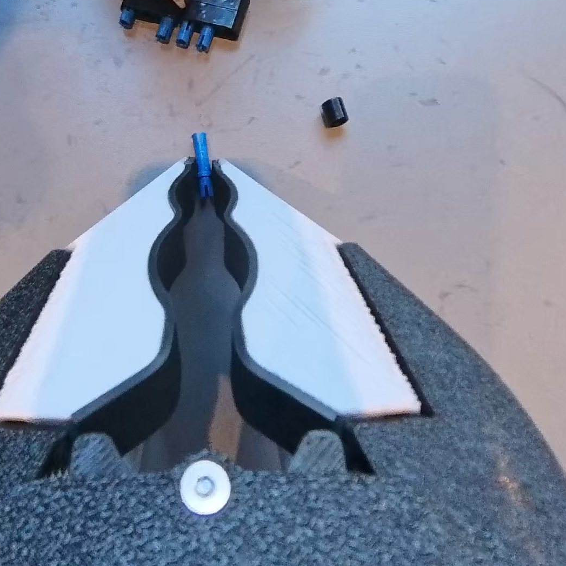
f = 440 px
Question: pixel (136, 2) further than 7 cm from cam
Answer in JSON.
Answer: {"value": true}

Question: How much extra depth does pixel (405, 346) have over pixel (48, 519), in cm? Round it. Answer in JSON.
Answer: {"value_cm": 3}

Question: Where along the depth axis is pixel (294, 419), counting from the camera, in cm? Round it. Answer in JSON.
Answer: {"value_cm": 7}

Question: What's the distance to pixel (338, 439) from the camera position, in cm? Round it. Answer in JSON.
Answer: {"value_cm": 7}

Question: How far is pixel (5, 284) from where the picture was taken, in cm? Round it. Answer in JSON.
Answer: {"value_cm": 14}

Question: does pixel (370, 48) exceed 8 cm in distance from the camera
Answer in JSON.
Answer: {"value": true}

